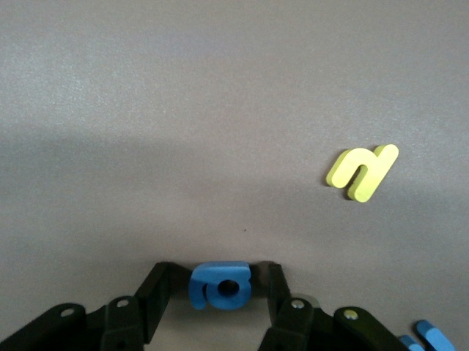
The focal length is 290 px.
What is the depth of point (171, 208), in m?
0.15
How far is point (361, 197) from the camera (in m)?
0.14
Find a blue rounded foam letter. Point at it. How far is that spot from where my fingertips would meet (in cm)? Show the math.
Where the fingertips would meet: pixel (218, 285), depth ≈ 16.4 cm
Blue rounded foam letter: pixel (210, 278), depth ≈ 14.7 cm
Forward = object depth − fingertip depth = 14.7 − 16.4 = -1.7 cm
Right of the fingertips ≈ -0.3 cm
Down from the fingertips ≈ -1.0 cm
Distance = √(forward² + right² + down²) = √((-1.7)² + (-0.3)² + (-1.0)²) = 2.0 cm
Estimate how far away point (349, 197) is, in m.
0.15
